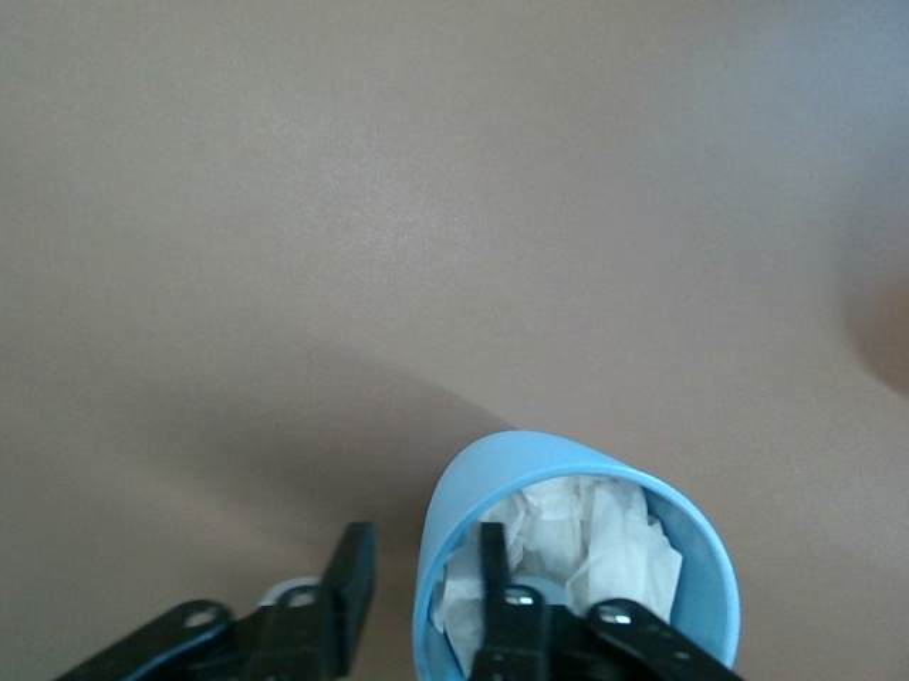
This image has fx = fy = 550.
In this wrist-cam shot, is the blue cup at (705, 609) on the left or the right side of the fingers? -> right
